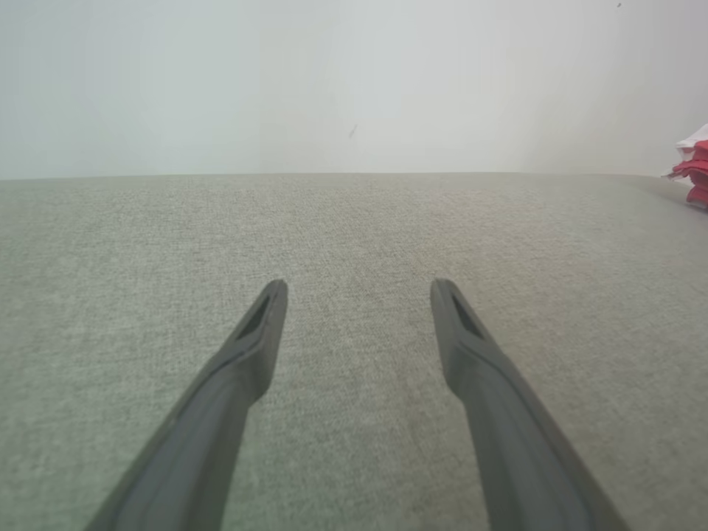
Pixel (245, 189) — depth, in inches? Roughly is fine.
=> 9
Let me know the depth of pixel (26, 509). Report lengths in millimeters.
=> 74
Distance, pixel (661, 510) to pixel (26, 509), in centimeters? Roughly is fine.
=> 16
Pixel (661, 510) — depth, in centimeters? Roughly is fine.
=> 9
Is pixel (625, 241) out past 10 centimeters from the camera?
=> Yep.
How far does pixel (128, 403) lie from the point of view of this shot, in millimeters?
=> 97
